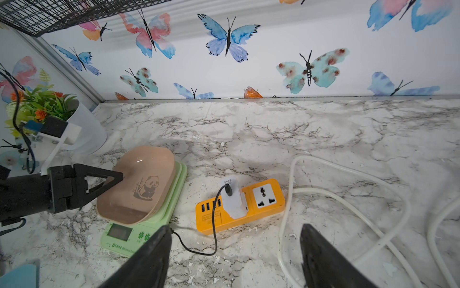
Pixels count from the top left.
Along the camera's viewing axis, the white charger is 24.1 cm out.
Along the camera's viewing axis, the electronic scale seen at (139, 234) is 32.3 cm out.
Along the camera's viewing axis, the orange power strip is 28.1 cm out.
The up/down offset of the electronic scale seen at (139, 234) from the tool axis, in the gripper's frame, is 20.9 cm down.
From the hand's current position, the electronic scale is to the left.
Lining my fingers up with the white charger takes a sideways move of 0.3 cm right.
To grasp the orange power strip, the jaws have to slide right.
